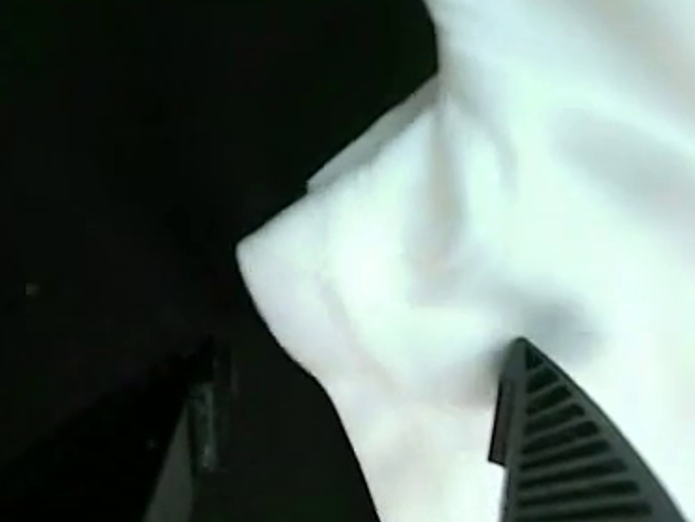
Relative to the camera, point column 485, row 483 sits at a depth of 0.151 meters.
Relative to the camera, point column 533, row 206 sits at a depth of 0.130 meters.
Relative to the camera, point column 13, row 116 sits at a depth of 0.116 meters.
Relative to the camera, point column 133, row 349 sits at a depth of 0.137 meters.
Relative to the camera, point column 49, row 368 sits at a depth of 0.138 meters.
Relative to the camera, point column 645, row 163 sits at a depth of 0.127 meters.
